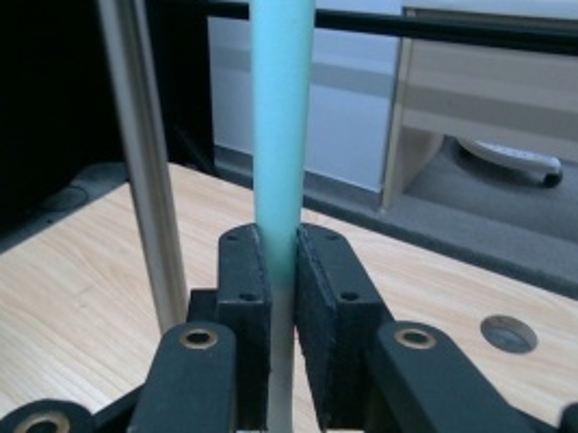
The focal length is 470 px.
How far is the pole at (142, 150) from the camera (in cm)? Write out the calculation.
Actual span ≈ 1.8 cm
Opposite edges: (124, 154), (166, 146)
Apparent span = sqrt((166 - 124)^2 + (154 - 146)^2) = 43 px
Distance from the camera = focal length * actual span / apparent span = 470 * 1.8 / 43 = 19.7 cm
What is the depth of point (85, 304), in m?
0.52
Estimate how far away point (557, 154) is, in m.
1.29
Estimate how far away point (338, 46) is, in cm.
150.5
